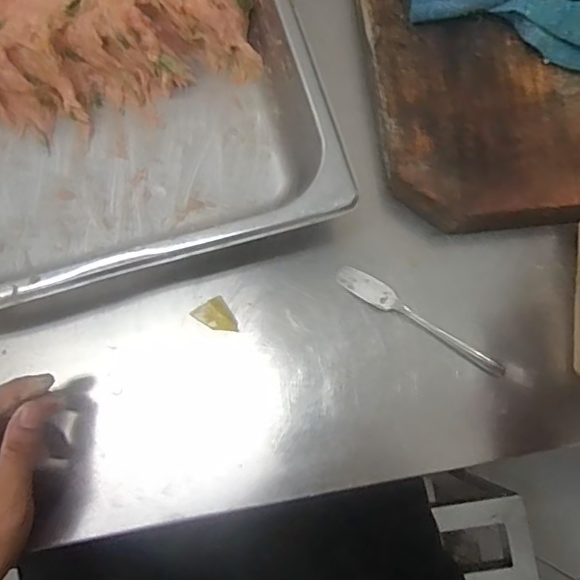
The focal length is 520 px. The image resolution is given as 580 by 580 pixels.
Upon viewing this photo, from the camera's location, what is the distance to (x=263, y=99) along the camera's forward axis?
41.2 cm

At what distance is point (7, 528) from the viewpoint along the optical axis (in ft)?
0.969

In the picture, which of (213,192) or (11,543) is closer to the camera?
(11,543)

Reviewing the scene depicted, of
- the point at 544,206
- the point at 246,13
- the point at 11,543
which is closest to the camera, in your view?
the point at 11,543

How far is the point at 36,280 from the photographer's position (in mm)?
322

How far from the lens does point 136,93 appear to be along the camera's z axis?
1.349 feet

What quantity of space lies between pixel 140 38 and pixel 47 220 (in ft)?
0.497

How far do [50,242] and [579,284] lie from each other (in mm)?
387

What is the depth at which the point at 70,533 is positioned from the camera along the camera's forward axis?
348 mm

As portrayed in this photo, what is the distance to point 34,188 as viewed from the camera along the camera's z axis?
0.398 meters

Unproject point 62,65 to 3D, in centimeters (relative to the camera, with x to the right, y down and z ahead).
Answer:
(-16.8, -16.6, 38.7)

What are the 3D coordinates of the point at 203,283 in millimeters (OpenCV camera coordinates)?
(-64, -5, 390)

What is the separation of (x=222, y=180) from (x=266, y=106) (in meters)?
0.070

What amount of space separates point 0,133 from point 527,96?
40.3 cm

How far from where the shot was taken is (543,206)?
1.208ft

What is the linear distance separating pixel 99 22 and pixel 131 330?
221mm

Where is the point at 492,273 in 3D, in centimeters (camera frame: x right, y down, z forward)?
(15.7, -1.3, 40.5)

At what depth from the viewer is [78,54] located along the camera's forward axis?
387 mm

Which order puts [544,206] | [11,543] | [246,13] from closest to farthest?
[11,543], [544,206], [246,13]

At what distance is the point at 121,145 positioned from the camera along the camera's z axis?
40.7 cm

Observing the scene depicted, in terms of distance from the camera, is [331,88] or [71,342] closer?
[71,342]

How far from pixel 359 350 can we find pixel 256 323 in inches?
3.04

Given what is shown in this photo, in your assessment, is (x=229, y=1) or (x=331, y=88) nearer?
(x=229, y=1)
